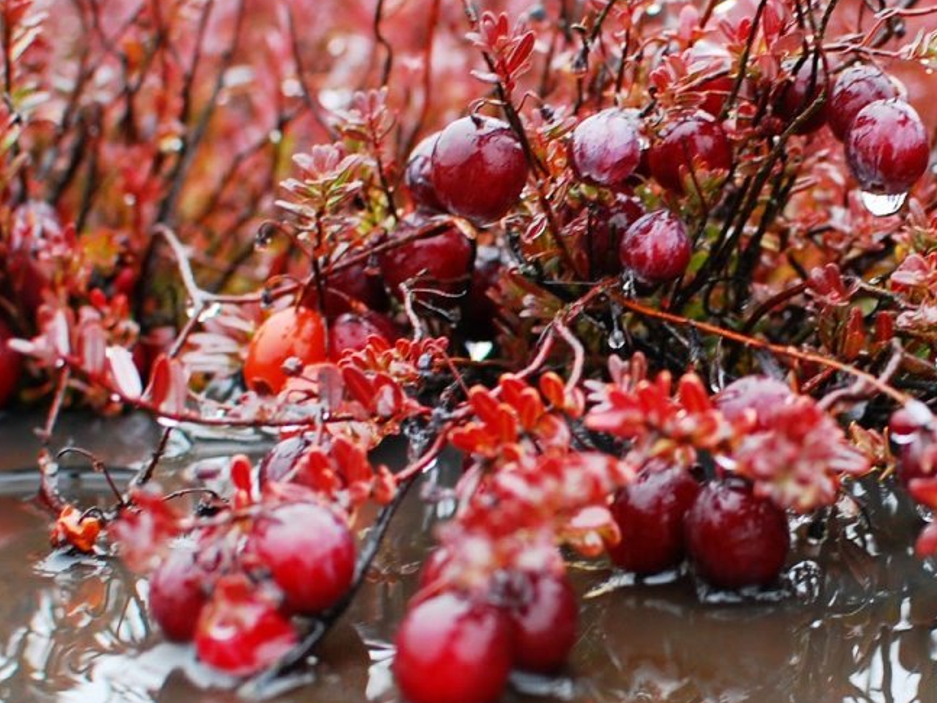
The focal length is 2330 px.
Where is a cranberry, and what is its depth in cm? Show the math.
Position in the image: (452, 652)
Edges: (391, 667), (511, 641)
Apparent size = √((511 - 391)² + (667 - 641)²) = 123 px
Physical size ≈ 1.6 cm
Distance from the camera = focal length · physical size / apparent size = 2330 · 1.6 / 123 = 30.3 cm
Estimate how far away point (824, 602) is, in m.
0.350
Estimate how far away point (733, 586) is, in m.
0.345
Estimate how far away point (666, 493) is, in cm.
34.1
